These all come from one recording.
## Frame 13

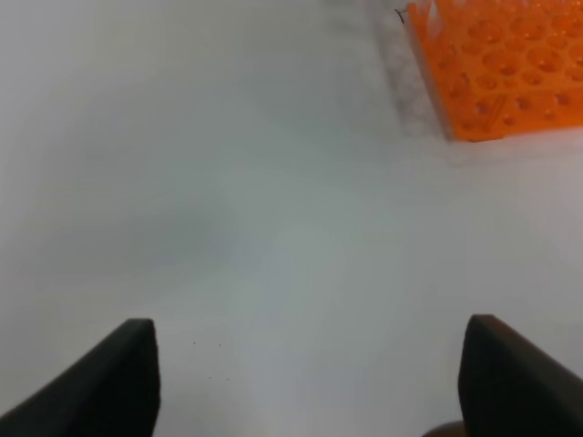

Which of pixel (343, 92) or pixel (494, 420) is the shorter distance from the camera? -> Pixel (494, 420)
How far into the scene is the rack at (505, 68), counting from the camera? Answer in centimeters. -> ~41.1 cm
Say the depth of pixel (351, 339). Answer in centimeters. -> ~35.9 cm
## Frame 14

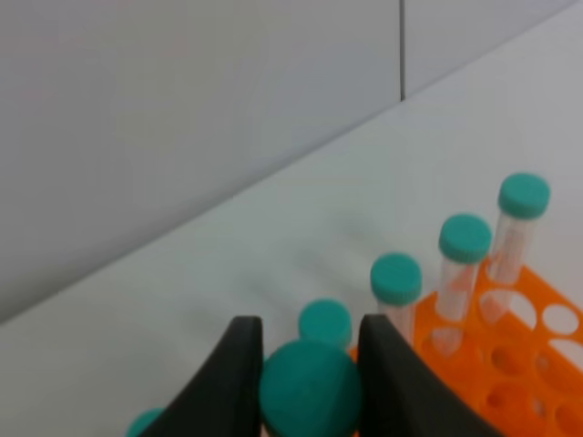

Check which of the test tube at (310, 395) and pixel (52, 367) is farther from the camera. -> Pixel (52, 367)
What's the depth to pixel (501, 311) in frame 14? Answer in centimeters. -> ~30.3 cm
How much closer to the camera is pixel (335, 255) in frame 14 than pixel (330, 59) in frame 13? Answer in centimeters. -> 11.4 cm
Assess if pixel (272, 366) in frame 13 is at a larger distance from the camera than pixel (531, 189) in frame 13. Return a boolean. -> False
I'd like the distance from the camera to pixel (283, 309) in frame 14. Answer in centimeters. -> ~35.6 cm
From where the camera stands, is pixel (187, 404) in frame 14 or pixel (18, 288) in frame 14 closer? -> Pixel (187, 404) in frame 14
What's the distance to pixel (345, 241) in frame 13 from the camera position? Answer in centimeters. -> ~39.7 cm
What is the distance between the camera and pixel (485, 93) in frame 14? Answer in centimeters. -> ~47.6 cm
